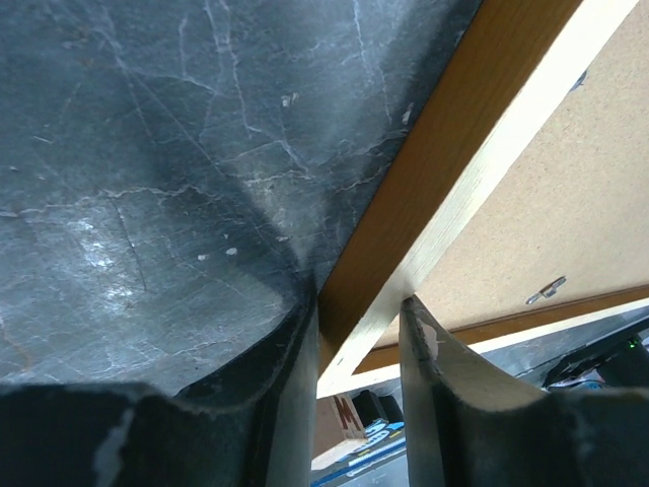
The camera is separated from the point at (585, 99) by 11cm.
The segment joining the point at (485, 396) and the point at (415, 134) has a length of 6cm.
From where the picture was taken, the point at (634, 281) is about 28cm away.
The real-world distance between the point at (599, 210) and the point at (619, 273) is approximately 11cm.
